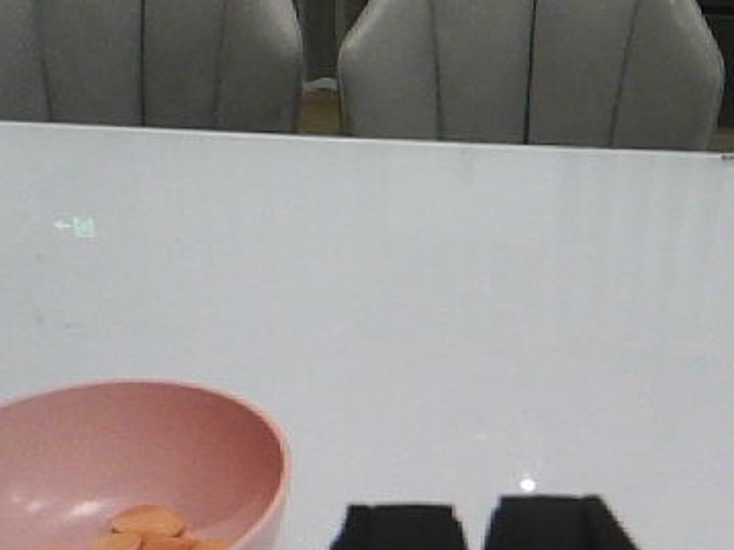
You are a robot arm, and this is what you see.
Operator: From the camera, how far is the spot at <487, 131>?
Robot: 1325 millimeters.
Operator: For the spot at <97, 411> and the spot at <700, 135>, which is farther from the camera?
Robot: The spot at <700, 135>.
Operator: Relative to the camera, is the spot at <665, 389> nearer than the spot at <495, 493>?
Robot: No.
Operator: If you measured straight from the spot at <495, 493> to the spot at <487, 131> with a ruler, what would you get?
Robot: 945 millimeters.
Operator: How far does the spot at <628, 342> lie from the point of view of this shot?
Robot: 555 millimeters.
